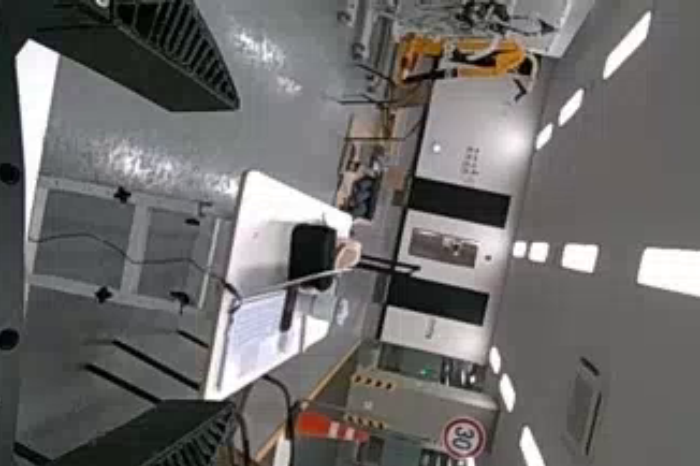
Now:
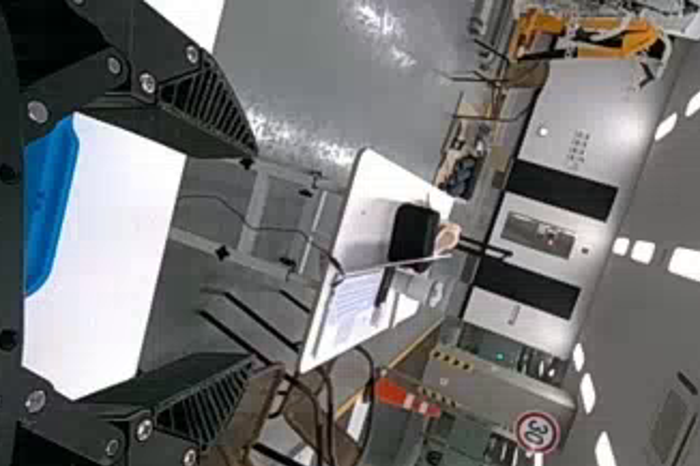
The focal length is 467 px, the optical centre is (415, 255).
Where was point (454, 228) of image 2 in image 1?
[354, 245]
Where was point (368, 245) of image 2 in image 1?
[265, 269]
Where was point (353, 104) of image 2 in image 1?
[239, 131]
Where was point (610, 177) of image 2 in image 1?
[503, 186]
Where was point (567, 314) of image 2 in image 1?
[480, 320]
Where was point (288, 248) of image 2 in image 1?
[184, 285]
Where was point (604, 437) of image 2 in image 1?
[526, 430]
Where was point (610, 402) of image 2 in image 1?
[529, 397]
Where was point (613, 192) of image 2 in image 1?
[506, 200]
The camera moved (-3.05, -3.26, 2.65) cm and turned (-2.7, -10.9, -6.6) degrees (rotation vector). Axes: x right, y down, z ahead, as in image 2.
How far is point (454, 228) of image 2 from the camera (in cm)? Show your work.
Match in image 1: (354, 245)
Lens distortion: small
Without the rotation = (354, 245) rotated by (2.7, 10.9, 6.6) degrees = (446, 221)
Parallax in x = 446 - 454 = -8 px, too small to triangulate
Estimated depth ≈ 207.3 cm
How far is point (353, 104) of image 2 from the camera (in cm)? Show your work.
Match in image 1: (239, 131)
Lens distortion: small
Without the rotation = (239, 131) rotated by (2.7, 10.9, 6.6) degrees = (349, 100)
Parallax in x = 349 - 353 = -4 px, too small to triangulate
Estimated depth ≈ 254.6 cm
